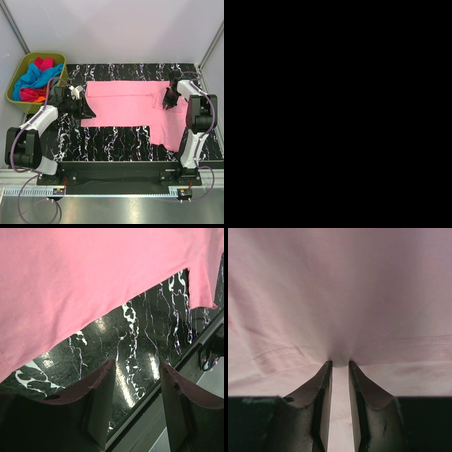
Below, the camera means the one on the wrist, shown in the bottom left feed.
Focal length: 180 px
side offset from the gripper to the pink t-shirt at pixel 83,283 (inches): left 2.7
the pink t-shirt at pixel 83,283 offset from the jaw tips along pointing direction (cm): 11.5
